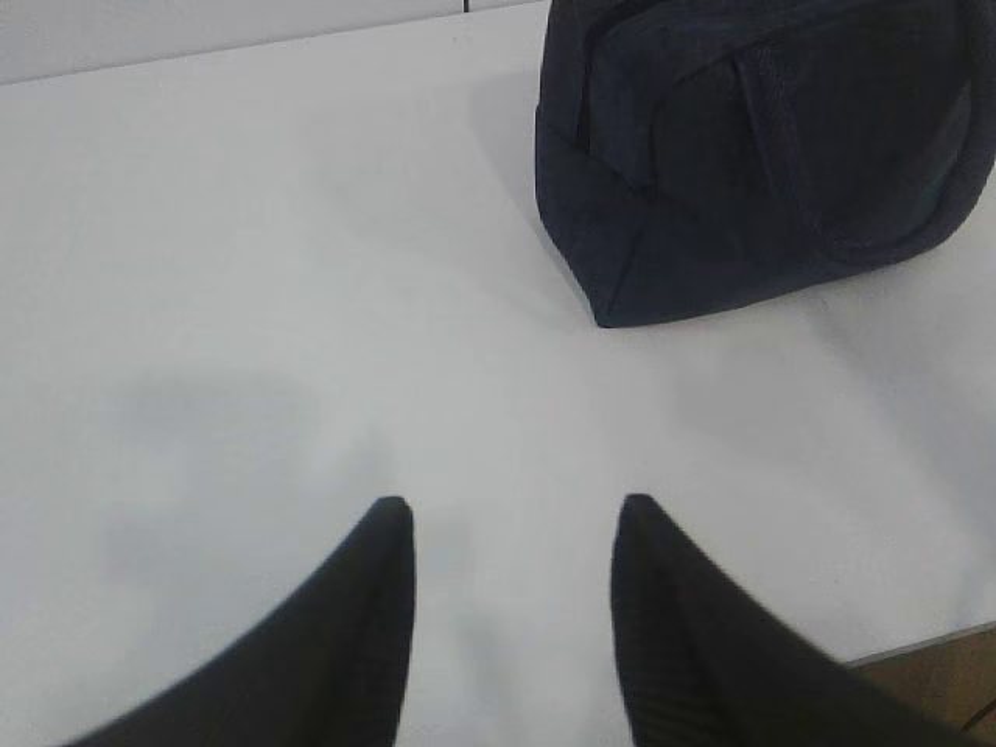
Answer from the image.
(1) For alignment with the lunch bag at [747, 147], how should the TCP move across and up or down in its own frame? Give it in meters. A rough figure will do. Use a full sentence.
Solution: The gripper should go 0.10 m to the right and 0.04 m up.
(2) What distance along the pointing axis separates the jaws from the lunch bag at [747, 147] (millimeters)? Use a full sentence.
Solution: The remaining forward travel before the fingers are even with the lunch bag at [747, 147] is 234 mm.
